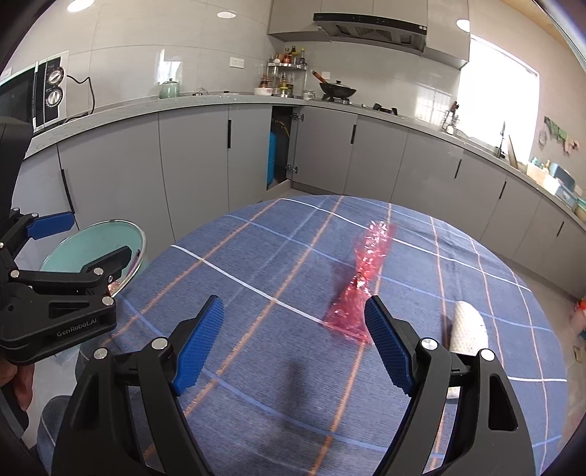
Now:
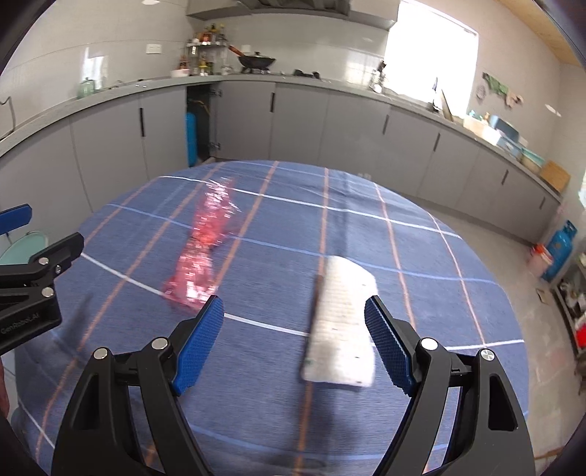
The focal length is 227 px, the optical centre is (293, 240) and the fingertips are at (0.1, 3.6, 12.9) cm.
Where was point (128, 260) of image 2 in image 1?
[273, 281]
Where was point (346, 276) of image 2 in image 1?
[470, 318]
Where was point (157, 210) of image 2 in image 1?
[293, 234]
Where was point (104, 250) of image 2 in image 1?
[240, 266]
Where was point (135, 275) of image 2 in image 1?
[284, 298]
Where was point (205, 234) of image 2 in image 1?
[368, 271]
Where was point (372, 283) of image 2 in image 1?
[483, 325]
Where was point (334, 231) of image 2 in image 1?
[447, 278]
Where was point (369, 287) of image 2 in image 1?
[483, 328]
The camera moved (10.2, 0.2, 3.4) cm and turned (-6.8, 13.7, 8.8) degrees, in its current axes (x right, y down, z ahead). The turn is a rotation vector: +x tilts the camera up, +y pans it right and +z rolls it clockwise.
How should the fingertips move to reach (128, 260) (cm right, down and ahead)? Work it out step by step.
In image 1: (273, 281)
Lens distortion: too large to triangulate
Depth ≈ 19.0 cm
Right of the camera ≈ -17.2 cm
Down from the camera ≈ 2.1 cm
Offset = (right, down, depth) − fingertips = (-17.2, 2.1, 19.0) − (0.1, 3.6, 12.9) = (-17.3, -1.5, 6.1) cm
Would the fingertips close on that exact spot? no
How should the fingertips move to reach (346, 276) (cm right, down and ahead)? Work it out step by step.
In image 1: (470, 318)
Lens distortion: too large to triangulate
Depth ≈ 18.3 cm
Right of the camera ≈ 4.4 cm
Down from the camera ≈ 3.0 cm
Offset = (right, down, depth) − fingertips = (4.4, 3.0, 18.3) − (0.1, 3.6, 12.9) = (4.3, -0.6, 5.4) cm
Would the fingertips close on that exact spot? no
